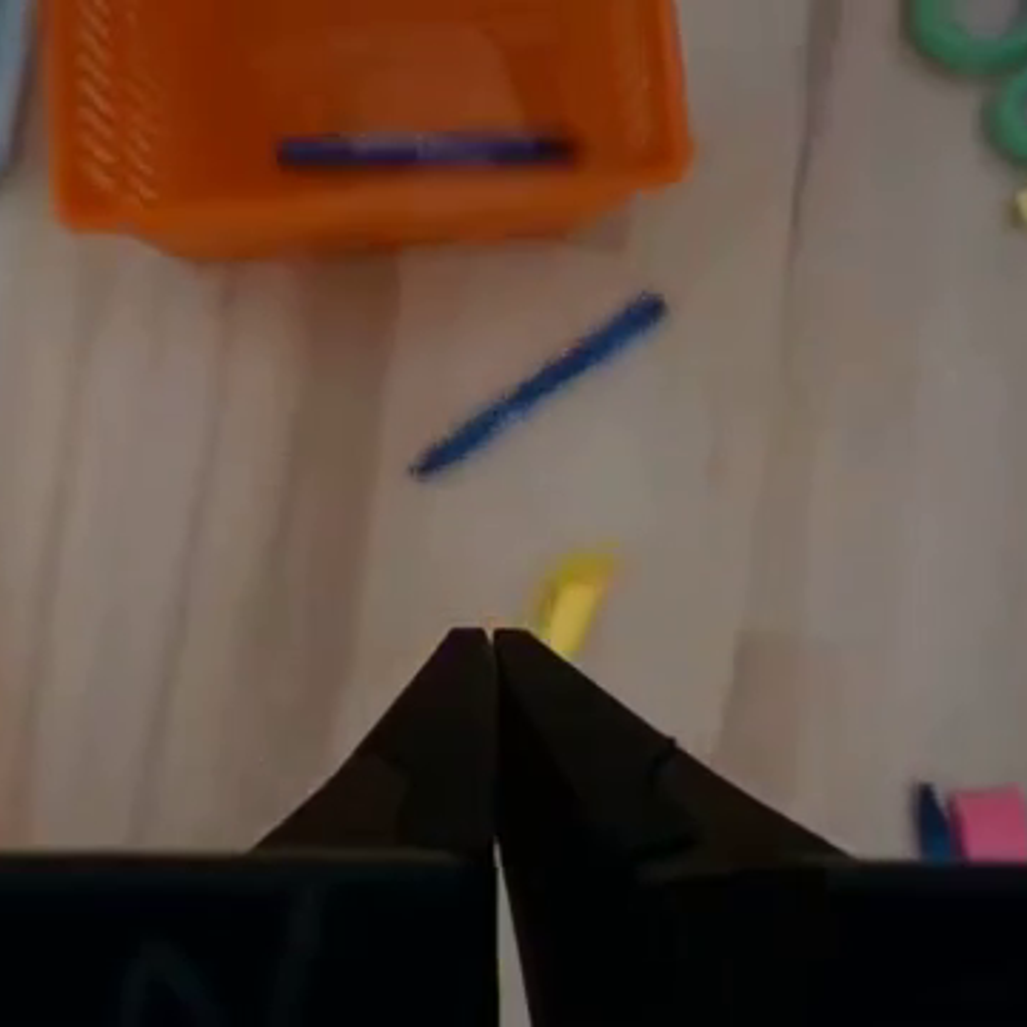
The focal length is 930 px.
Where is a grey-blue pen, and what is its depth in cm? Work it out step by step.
Position in the image: (626, 329)
Endpoints: (421, 475), (664, 299)
Size in the image = sqrt((664 - 421)^2 + (475 - 299)^2) = 300 px
Physical size ≈ 8.8 cm
Distance from the camera = focal length * physical size / size in the image = 930 * 8.8 / 300 = 27.3 cm
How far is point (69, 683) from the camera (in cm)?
26.7
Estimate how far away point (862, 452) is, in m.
0.272
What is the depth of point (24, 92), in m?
0.276
